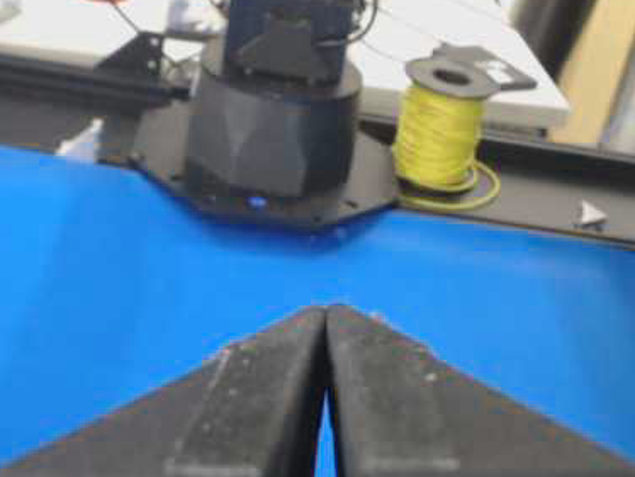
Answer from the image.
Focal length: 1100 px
Q1. Distance of the spot at (36, 158) from the lens? (Unit: mm) Roughly is fine.
A1. ~837 mm.

Q2. For the spot at (0, 24) and the spot at (240, 168), whose distance to the camera is larger?
A2. The spot at (0, 24).

Q3. Which has the larger depth value, the spot at (574, 365) or the spot at (430, 160)?
A3. The spot at (430, 160).

